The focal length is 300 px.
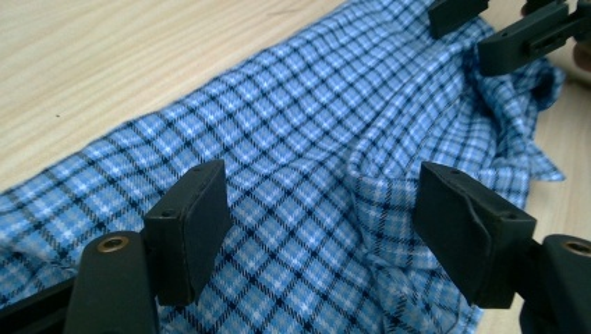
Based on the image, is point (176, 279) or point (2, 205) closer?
point (176, 279)

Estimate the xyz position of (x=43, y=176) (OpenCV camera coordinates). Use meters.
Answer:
(-0.085, 0.003, 0.101)

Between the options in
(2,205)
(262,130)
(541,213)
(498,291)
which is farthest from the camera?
(541,213)

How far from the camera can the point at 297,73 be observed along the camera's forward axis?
15.3cm

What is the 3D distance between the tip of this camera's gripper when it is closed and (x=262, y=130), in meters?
0.04

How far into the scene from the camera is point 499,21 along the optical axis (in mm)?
275

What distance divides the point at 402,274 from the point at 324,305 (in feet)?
0.11

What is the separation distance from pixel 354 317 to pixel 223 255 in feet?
0.16

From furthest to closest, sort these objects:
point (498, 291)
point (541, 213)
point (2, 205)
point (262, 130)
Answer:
point (541, 213) > point (262, 130) > point (2, 205) > point (498, 291)

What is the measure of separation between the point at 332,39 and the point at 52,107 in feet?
0.48

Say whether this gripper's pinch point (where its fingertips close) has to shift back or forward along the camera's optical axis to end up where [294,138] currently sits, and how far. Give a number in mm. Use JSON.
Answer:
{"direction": "forward", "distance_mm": 25}

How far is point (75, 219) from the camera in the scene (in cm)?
9.8

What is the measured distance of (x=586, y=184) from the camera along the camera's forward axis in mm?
173

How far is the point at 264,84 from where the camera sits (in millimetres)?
142

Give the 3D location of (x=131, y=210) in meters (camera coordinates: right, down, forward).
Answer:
(-0.056, 0.015, 0.102)

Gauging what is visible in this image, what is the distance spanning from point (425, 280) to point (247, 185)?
0.07 metres

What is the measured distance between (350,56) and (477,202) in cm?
12.8

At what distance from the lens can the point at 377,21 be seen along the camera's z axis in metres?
0.20

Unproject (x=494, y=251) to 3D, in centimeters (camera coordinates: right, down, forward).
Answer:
(4.1, 1.7, 6.2)

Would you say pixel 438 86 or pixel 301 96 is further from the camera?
pixel 438 86

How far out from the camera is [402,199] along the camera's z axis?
0.329ft

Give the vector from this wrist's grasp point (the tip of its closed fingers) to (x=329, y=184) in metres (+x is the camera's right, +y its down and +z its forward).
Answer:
(0.005, 0.000, 0.012)

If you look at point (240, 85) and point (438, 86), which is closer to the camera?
point (240, 85)

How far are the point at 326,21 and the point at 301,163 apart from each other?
4.05 inches

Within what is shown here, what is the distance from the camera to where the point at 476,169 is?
0.458 feet

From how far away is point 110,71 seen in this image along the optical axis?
163mm

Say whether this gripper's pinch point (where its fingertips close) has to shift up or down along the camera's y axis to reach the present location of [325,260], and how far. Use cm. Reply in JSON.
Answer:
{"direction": "down", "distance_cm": 2.6}
